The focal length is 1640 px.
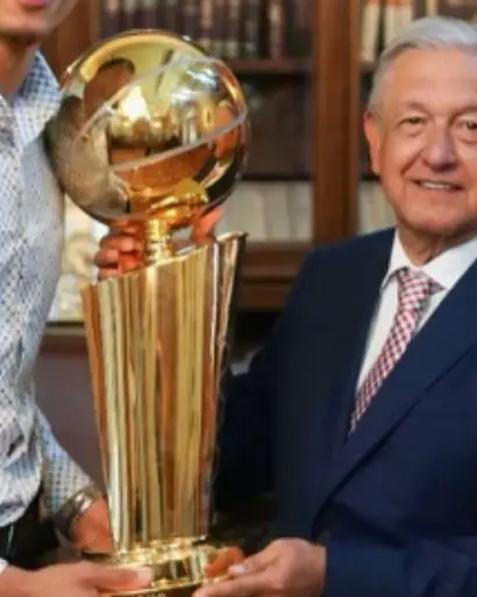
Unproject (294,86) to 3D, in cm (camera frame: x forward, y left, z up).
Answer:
(380, -13, 49)

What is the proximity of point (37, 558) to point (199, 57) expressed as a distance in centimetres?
50

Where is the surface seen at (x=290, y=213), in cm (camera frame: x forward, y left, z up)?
(381, -12, 20)

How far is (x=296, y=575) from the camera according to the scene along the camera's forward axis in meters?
1.38

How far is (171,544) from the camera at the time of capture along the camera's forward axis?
59.1 inches

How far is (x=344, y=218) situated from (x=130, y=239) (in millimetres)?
2210

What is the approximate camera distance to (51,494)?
166 cm

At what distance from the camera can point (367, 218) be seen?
12.3 ft

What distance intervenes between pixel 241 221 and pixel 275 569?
2.50 meters

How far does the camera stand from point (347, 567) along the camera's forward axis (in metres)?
1.38

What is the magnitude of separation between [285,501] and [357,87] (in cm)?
230

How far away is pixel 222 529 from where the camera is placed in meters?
1.64

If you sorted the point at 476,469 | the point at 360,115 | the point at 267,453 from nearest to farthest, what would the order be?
the point at 476,469, the point at 267,453, the point at 360,115

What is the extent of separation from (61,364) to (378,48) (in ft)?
3.32

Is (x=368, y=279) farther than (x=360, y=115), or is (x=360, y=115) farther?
(x=360, y=115)

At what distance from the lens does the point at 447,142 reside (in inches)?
57.4

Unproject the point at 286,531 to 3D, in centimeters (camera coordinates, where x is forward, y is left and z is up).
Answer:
(152, -4, -22)

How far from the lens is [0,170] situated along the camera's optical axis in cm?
147

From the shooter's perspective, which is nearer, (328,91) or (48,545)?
(48,545)

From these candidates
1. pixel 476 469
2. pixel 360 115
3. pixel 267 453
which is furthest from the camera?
pixel 360 115

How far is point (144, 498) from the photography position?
4.98 feet

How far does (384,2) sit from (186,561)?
2.53 meters
